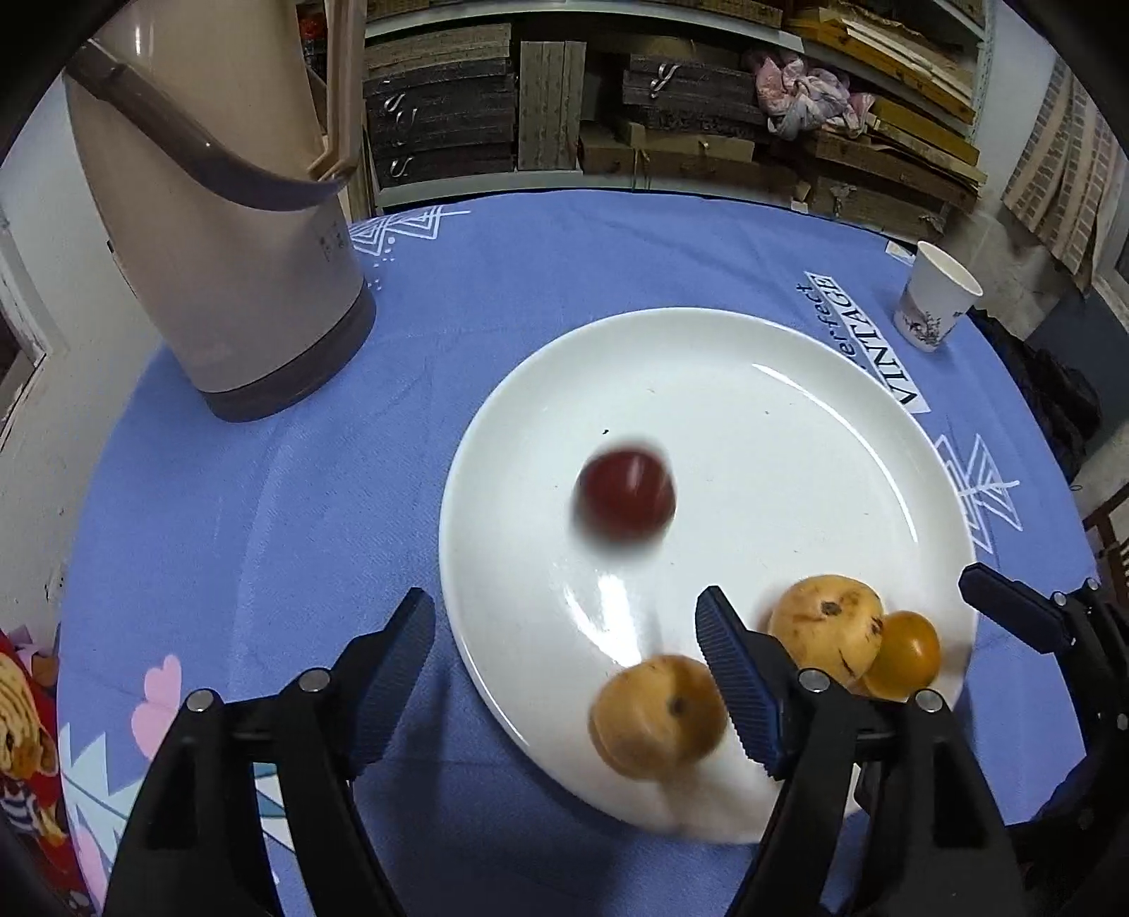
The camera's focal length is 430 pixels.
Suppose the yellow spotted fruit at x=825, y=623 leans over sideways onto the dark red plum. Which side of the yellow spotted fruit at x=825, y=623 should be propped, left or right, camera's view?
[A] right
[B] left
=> [B] left
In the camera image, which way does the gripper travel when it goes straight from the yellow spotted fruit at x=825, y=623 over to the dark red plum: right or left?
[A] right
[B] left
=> [B] left
